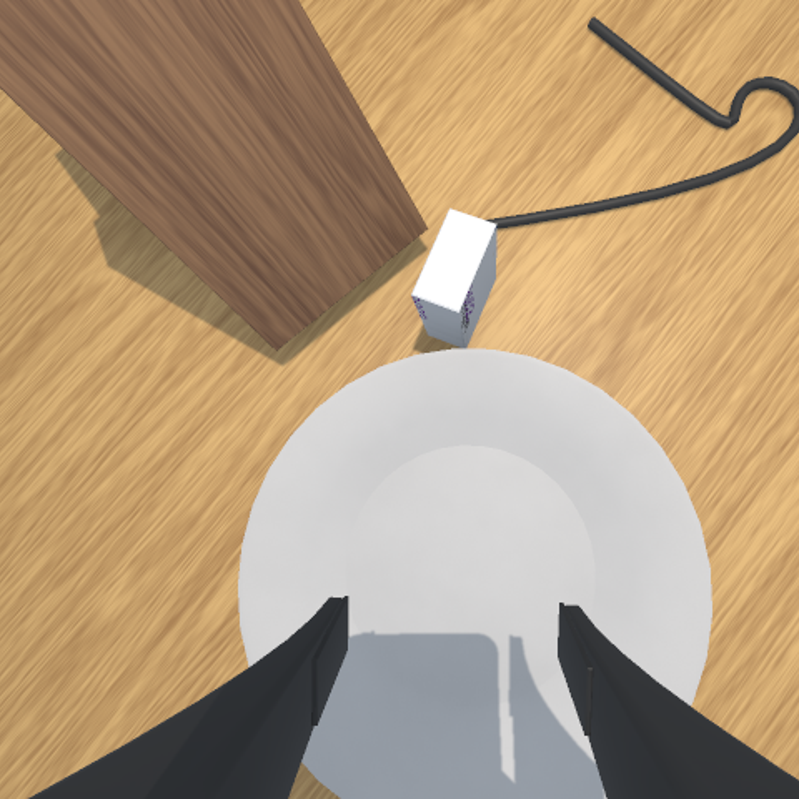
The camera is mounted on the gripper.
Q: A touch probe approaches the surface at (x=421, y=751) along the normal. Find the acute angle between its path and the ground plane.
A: 63°
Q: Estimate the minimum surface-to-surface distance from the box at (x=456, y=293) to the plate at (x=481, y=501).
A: 0.6 cm
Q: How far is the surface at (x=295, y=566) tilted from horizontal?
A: 27°
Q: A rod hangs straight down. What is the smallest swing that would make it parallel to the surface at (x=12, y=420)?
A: 90°
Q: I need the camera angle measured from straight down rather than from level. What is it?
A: 15°
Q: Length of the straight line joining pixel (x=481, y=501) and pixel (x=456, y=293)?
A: 10.6 cm
